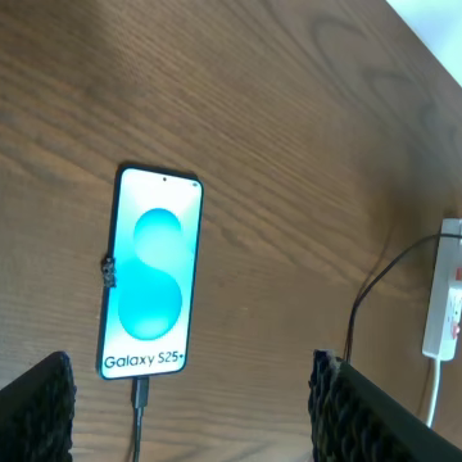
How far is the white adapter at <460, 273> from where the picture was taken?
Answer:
22.4 in.
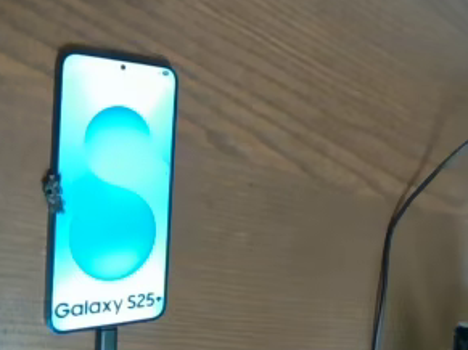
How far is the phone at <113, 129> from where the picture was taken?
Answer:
11.8 in.
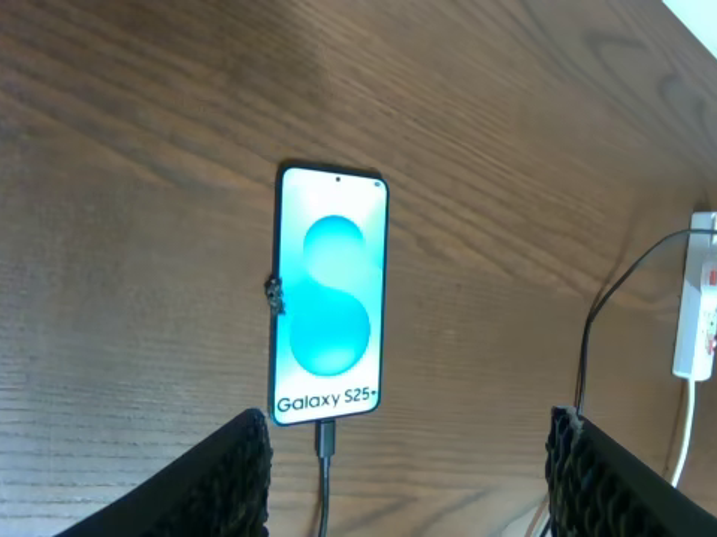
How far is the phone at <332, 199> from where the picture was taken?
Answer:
11.9 in.
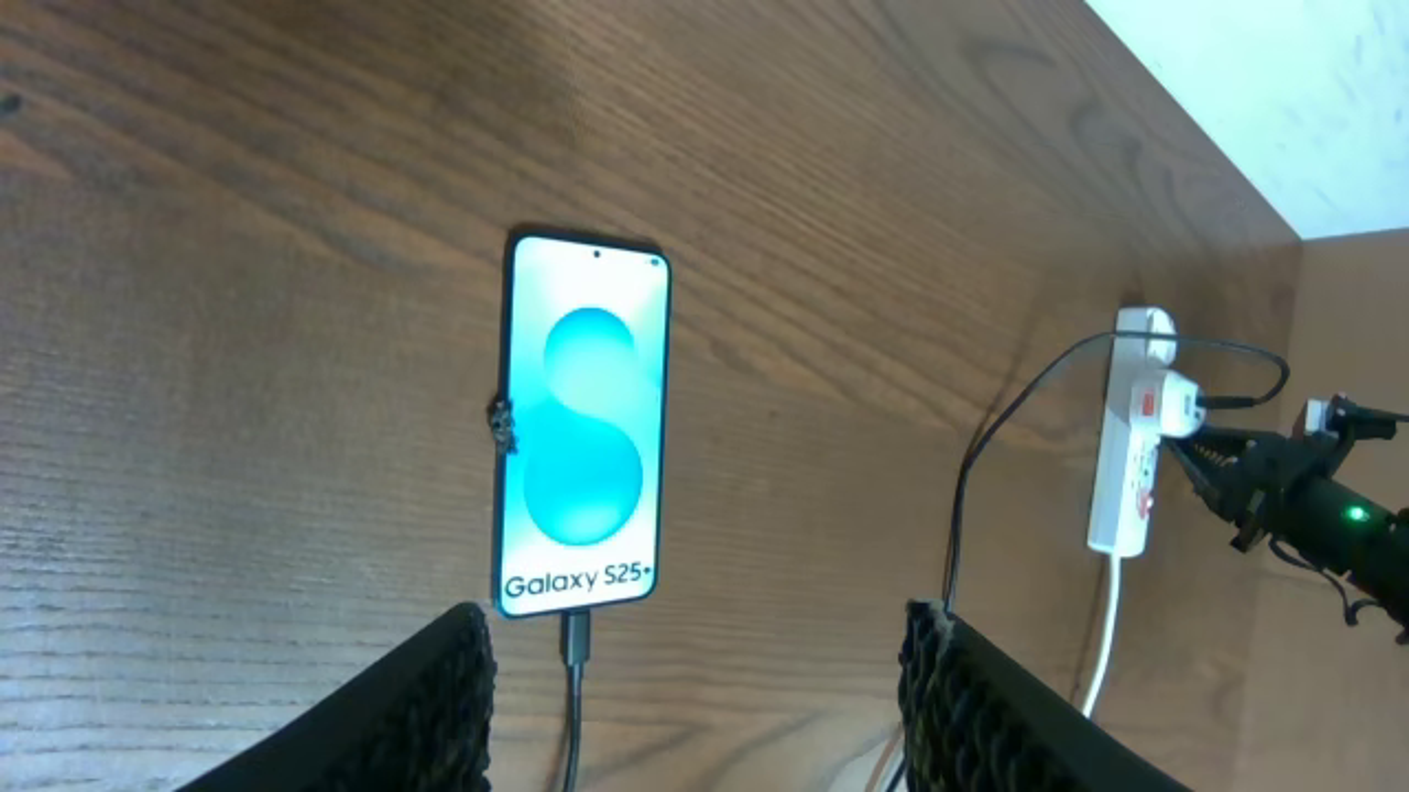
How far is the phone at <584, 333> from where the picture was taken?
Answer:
11.8 in.
